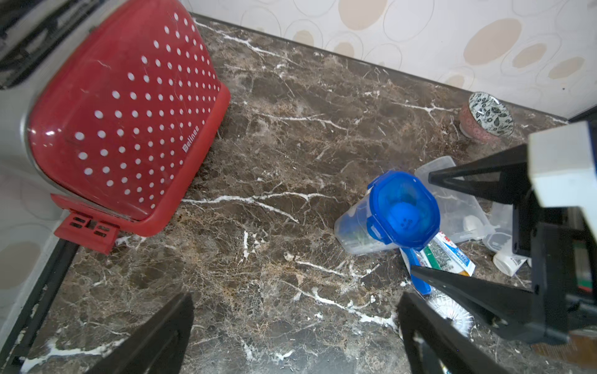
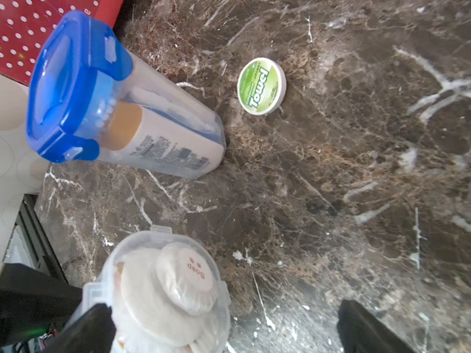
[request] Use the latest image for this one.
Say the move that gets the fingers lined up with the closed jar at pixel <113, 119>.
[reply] left by 7.1 cm; up by 5.1 cm
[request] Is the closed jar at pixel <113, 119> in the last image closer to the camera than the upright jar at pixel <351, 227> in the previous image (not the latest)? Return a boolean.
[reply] true
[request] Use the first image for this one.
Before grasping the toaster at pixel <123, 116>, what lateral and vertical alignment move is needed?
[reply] left by 17.4 cm; up by 5.2 cm
